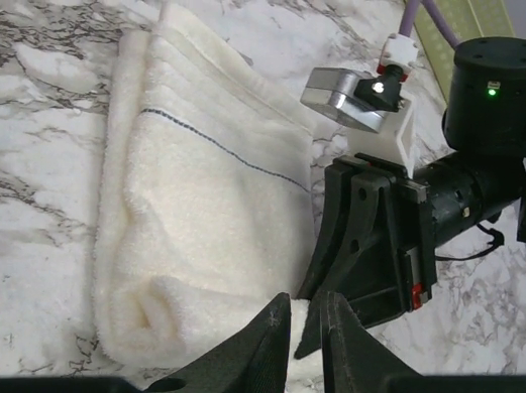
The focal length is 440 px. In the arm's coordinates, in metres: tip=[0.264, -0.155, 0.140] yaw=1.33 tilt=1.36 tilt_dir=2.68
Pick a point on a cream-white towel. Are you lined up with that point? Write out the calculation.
Cream-white towel: at (205, 226)
Where the gripper would land if lowered straight down: (184, 333)
Error right in the picture ≈ 0.023 m
Error up in the picture ≈ 0.073 m
Picture right, in the arm's axes = (cos(yaw), sin(yaw)) = (cos(1.33), sin(1.33)) = (0.238, 0.971)
Picture up, in the arm's axes = (-sin(yaw), cos(yaw)) = (-0.971, 0.238)
Move = error right × picture right + error up × picture up = 0.023 × (0.238, 0.971) + 0.073 × (-0.971, 0.238) = (-0.065, 0.040) m
Target = tip + move = (0.264, -0.155) + (-0.065, 0.040) = (0.199, -0.115) m
Distance to move = √((-0.065)² + 0.040²) = 0.076 m
Lined up (within 0.02 m)? 0.076 ≥ 0.02, so no
